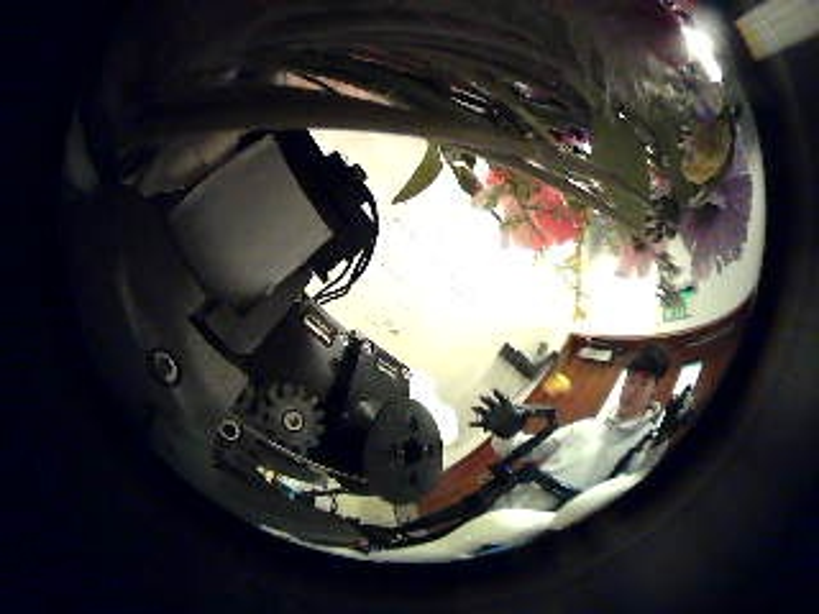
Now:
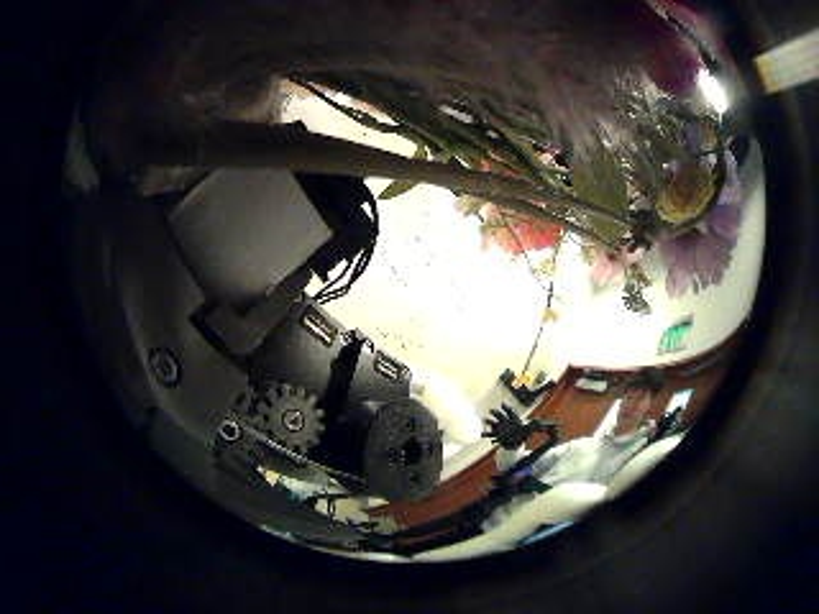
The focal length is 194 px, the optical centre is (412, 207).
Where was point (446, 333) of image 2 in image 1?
[438, 314]
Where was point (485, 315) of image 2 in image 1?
[476, 292]
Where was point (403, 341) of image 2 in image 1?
[394, 327]
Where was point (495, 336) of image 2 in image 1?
[489, 311]
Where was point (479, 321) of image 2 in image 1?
[471, 297]
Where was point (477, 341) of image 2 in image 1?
[471, 319]
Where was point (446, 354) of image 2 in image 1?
[440, 335]
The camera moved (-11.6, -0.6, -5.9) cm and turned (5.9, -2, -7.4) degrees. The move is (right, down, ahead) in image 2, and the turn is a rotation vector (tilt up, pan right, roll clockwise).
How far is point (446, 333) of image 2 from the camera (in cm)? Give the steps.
In image 1: (438, 314)
Lens distortion: too large to triangulate
Depth ≈ 111.5 cm
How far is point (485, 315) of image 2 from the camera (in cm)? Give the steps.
In image 1: (476, 292)
Lens distortion: too large to triangulate
Depth ≈ 120.4 cm
